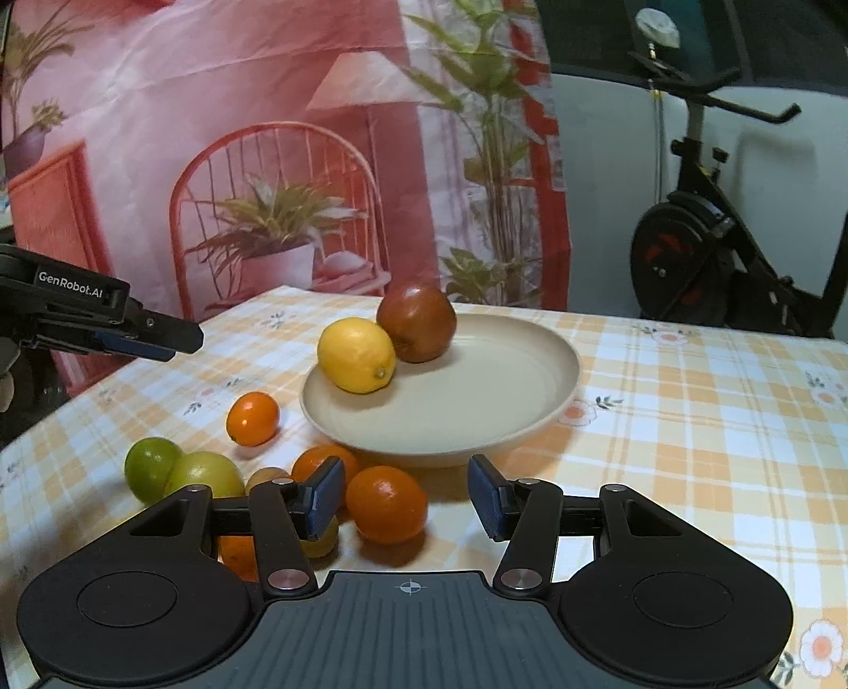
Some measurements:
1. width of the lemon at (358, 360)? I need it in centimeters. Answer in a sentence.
Side to side, the width of the lemon at (358, 360) is about 5.7 centimeters.
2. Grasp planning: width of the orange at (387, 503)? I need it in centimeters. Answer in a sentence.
A gripper closing on the orange at (387, 503) needs an opening of about 3.3 centimeters.
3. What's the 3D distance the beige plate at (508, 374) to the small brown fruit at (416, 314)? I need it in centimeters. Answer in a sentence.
As the crow flies, the beige plate at (508, 374) to the small brown fruit at (416, 314) is 8.3 centimeters.
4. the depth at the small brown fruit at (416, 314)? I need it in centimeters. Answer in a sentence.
The range from the camera to the small brown fruit at (416, 314) is 30.1 centimeters.
